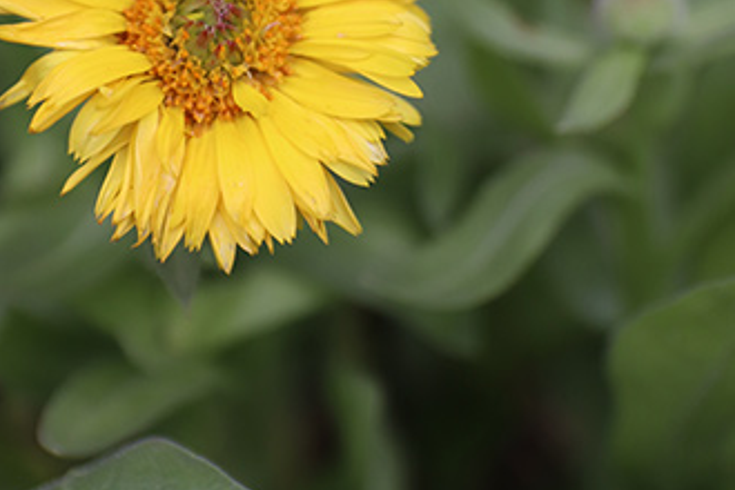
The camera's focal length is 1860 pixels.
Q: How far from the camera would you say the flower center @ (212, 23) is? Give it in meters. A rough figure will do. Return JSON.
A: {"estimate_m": 0.22}
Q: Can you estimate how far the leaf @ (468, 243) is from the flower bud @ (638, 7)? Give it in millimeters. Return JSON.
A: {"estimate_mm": 37}
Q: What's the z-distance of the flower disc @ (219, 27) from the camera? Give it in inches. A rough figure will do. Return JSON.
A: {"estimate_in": 9}
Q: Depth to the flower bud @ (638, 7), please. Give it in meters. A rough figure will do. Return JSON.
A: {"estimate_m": 0.24}
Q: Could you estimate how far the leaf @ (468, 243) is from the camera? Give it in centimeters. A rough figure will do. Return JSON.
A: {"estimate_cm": 24}
